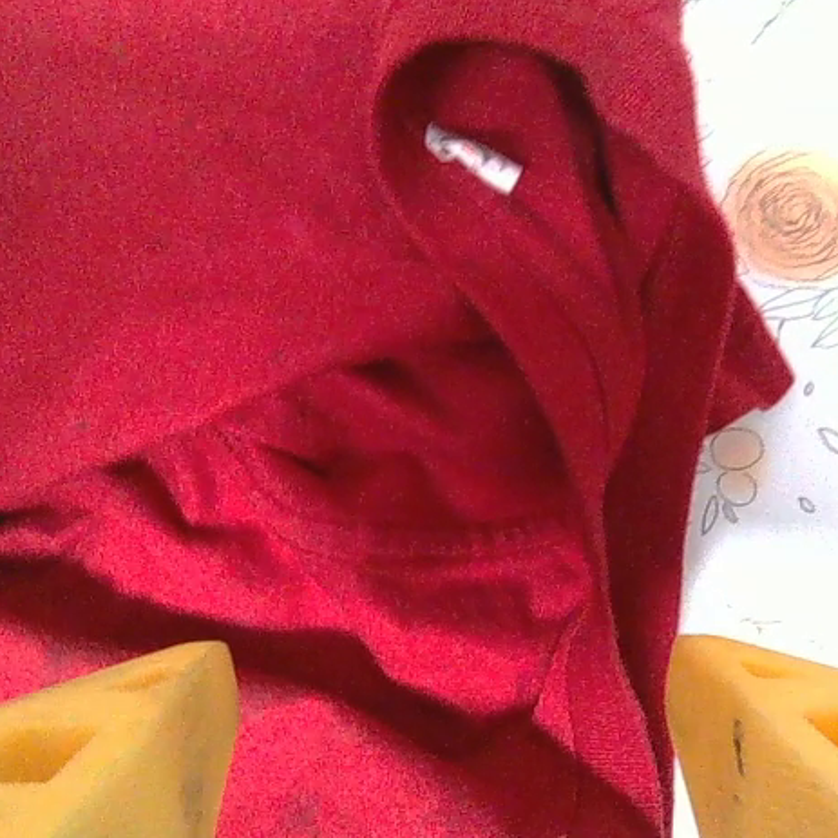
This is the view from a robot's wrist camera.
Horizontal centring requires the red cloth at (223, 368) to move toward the right.
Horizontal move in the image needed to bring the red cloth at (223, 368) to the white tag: right.
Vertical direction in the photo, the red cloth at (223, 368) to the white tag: up.
